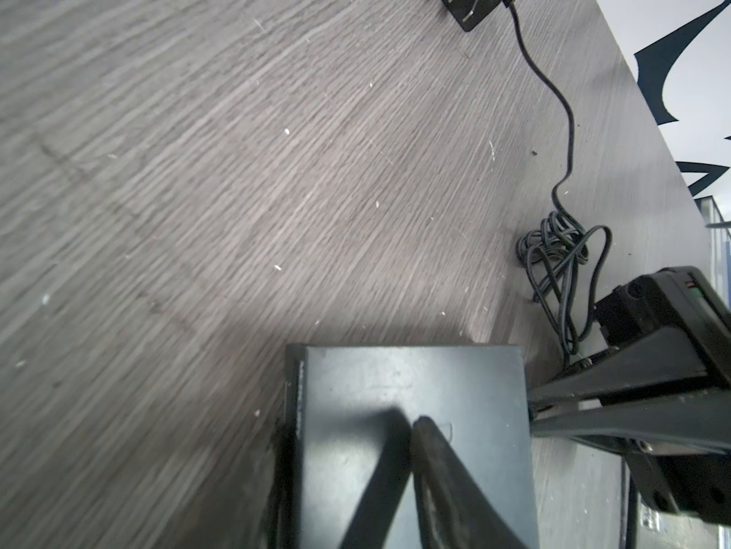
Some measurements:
**Question:** what's the gap in depth from the spot at (92, 131) to the spot at (333, 91)
Answer in a sentence.
**Answer:** The spot at (333, 91) is 2.0 in farther back.

**Question:** Looking at this photo, what's the depth of the spot at (534, 426)? Answer in a sentence.
**Answer:** I'd say 5.8 in.

**Question:** How far does the spot at (432, 425) lie from the point of view of this shot? Answer in a sentence.
**Answer:** It's roughly 3.6 in from the lens.

**Question:** Between the spot at (333, 91) and the spot at (534, 426), what's the distance? Tell me briefly.
**Answer:** ~6.6 in

**Question:** Please tell me the depth of the spot at (443, 313) as seen from the camera. Tell me briefly.
**Answer:** Looks like 5.9 in.

**Question:** Estimate depth: the spot at (316, 502). Tell me briefly.
**Answer:** Roughly 3.2 in from the viewpoint.

**Question:** How far off is the spot at (233, 275) from whoever took this picture? Answer in a sentence.
**Answer:** I'd say 3.9 in.

**Question:** How much is the distance from the spot at (92, 131) to the spot at (432, 425)? Answer in a sentence.
**Answer:** It comes to 4.9 in.

